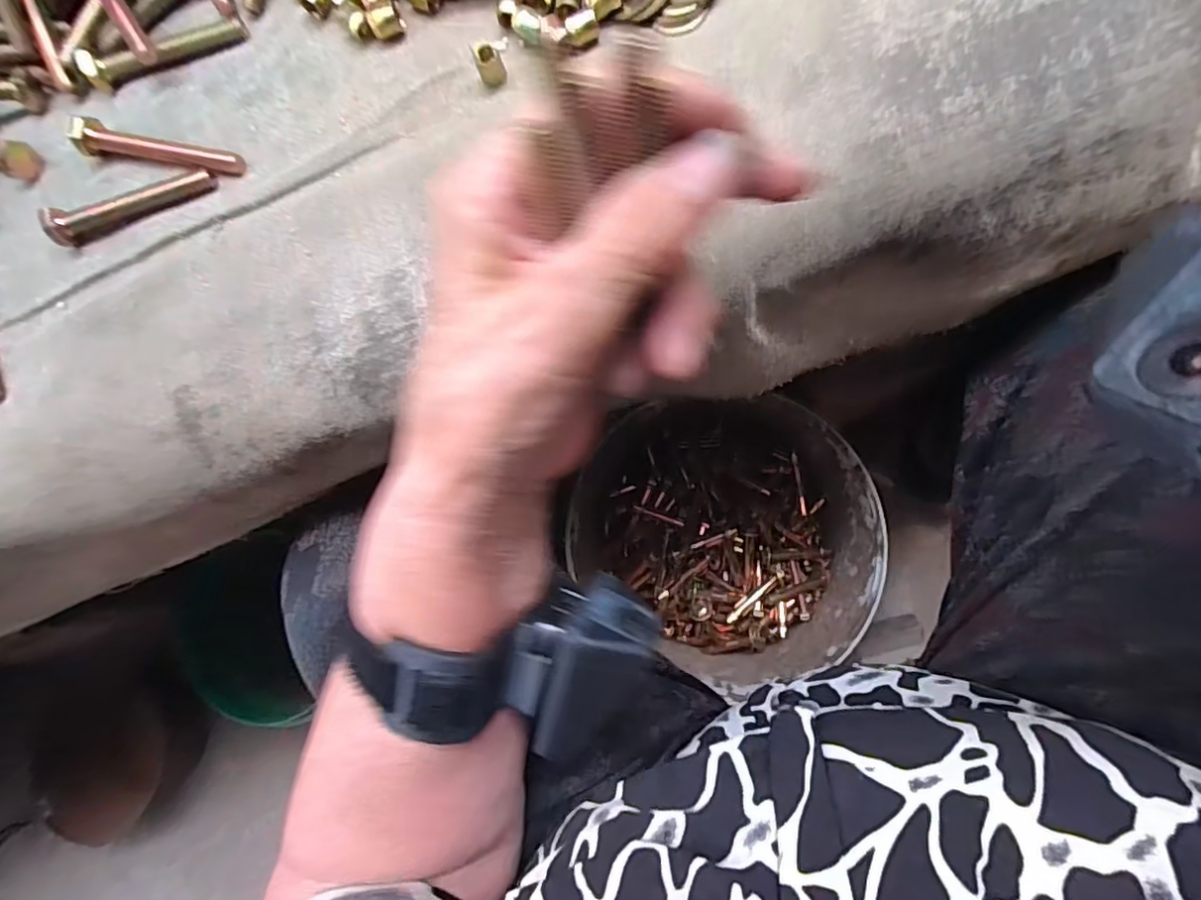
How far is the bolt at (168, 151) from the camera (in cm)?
22.5
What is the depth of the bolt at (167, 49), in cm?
22.9
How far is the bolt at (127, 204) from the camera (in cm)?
22.3
